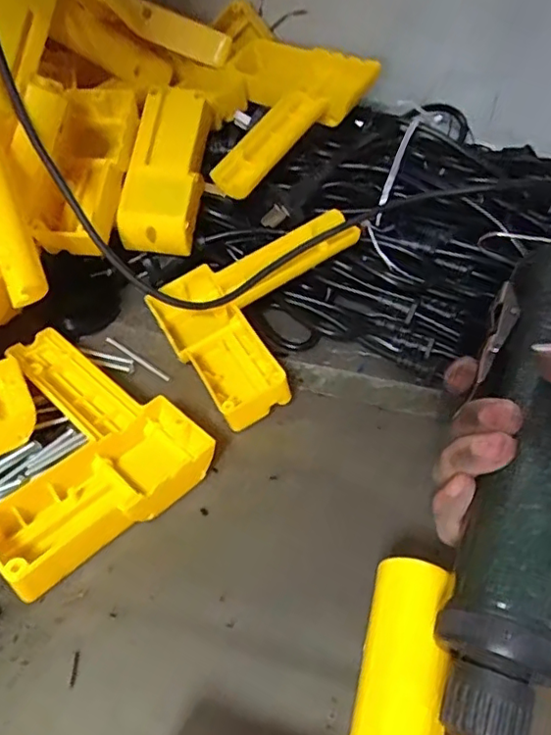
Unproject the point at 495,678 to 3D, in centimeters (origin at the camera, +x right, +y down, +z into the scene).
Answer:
(7.0, 9.9, 18.6)

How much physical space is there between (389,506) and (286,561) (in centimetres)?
6.5

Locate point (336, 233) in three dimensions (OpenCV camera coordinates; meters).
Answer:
(0.040, -0.087, 0.381)

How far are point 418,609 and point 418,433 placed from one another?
5.39 inches

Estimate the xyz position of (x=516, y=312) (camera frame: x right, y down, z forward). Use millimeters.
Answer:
(105, -24, 253)

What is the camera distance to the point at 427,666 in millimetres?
209

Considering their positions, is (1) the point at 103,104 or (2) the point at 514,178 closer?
(1) the point at 103,104

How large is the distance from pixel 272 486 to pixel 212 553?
0.163 ft

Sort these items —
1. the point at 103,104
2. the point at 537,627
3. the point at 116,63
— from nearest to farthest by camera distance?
the point at 537,627 < the point at 103,104 < the point at 116,63

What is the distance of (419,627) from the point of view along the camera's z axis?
219mm

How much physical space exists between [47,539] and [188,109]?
293mm

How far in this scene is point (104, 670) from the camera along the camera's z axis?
25.4cm

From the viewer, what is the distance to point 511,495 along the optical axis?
20.9 centimetres

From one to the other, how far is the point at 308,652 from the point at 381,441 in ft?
0.418

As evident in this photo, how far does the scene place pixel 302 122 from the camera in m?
0.412

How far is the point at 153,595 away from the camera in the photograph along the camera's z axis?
0.907 feet

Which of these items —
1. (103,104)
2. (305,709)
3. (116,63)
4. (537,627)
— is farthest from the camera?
(116,63)

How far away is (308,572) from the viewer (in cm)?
28.6

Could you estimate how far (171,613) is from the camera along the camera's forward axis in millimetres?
270

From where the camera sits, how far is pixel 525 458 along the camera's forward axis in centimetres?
21.4

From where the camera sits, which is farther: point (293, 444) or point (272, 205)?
point (272, 205)

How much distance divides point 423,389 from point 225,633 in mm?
186
